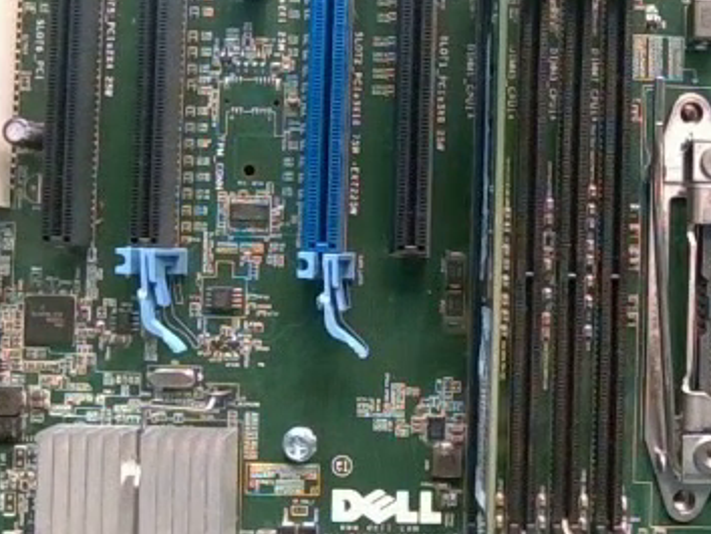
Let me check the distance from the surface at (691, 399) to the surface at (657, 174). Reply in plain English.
approx 2.2 in
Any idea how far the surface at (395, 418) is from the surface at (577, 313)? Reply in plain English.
Just about 2.0 in.
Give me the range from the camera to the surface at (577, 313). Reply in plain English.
The camera is 7.3 in from the surface at (577, 313).
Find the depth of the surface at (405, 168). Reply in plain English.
Roughly 7.5 in from the viewpoint.
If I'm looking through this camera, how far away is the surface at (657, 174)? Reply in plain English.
7.3 in, roughly.
